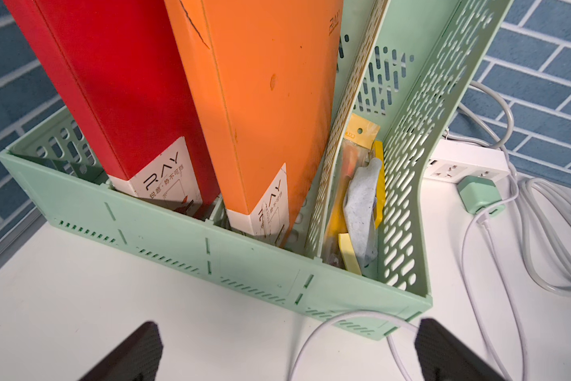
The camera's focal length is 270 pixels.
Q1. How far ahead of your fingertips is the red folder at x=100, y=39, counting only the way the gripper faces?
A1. 99 millimeters

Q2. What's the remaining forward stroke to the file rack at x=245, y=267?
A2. 93 millimeters

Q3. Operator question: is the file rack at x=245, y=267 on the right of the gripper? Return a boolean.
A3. false

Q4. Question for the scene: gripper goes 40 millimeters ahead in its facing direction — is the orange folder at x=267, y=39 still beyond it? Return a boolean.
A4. true

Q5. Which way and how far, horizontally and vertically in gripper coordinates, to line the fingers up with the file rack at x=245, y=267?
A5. left by 34 millimeters, down by 69 millimeters

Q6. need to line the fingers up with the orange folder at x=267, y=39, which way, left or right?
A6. left

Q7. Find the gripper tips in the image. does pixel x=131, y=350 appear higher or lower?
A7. lower

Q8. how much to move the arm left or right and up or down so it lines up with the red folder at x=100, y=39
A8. left by 102 millimeters, up by 82 millimeters

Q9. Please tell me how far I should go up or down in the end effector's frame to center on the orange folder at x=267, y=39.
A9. up by 82 millimeters

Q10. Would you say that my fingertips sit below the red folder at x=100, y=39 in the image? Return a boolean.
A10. true

